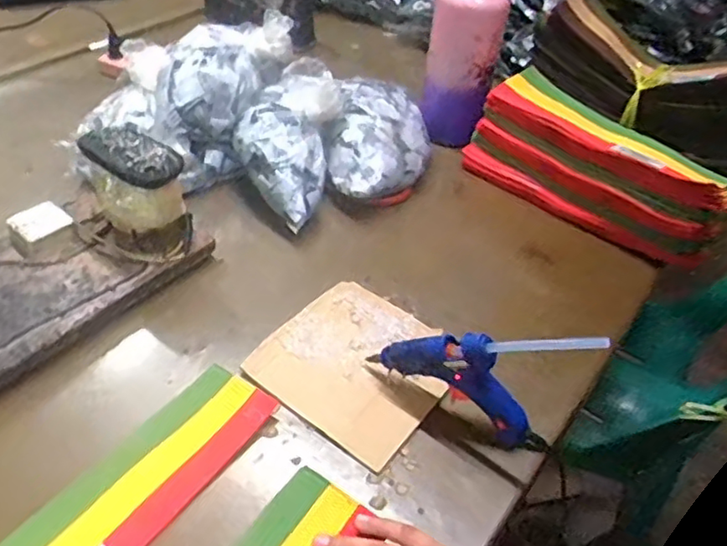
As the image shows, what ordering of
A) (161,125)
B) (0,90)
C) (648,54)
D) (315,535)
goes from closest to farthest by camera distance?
(315,535) → (161,125) → (648,54) → (0,90)

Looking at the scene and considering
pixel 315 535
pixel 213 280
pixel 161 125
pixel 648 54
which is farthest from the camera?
pixel 648 54

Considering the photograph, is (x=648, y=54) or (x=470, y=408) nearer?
(x=470, y=408)

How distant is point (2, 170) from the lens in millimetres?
786

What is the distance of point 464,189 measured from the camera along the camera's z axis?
0.814 metres

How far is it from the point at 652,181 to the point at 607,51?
0.218 metres

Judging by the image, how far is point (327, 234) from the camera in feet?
2.437

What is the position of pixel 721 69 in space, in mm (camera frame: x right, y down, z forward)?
(394, -223, 691)

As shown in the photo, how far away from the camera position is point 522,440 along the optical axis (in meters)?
0.527

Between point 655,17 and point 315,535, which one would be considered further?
point 655,17

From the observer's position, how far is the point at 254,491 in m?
0.477

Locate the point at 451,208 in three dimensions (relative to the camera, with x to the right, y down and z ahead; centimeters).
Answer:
(11.1, -8.1, 79.8)

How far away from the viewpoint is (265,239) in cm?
72.2

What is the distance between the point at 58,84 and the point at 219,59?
0.340 metres

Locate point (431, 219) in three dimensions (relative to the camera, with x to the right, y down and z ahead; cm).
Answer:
(8.6, -6.7, 78.9)

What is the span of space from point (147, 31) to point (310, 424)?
92.1 cm

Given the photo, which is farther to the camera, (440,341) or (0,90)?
(0,90)

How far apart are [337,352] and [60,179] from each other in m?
0.425

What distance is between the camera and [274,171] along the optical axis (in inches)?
27.36

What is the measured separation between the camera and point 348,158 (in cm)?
73.8

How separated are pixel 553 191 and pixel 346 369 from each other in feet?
1.210

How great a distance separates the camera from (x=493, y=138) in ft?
2.639

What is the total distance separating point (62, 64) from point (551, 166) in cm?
75.8
